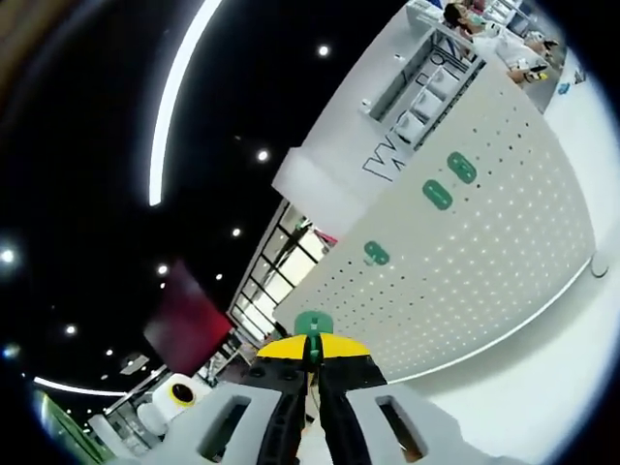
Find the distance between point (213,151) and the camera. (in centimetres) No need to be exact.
Looks like 230 cm.

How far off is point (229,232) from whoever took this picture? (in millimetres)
Looks like 4025 mm.

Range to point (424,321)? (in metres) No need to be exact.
Around 0.31 m.

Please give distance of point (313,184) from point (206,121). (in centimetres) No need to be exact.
Roughly 164 cm.

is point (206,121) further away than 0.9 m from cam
Yes

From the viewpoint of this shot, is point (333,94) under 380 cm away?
Yes

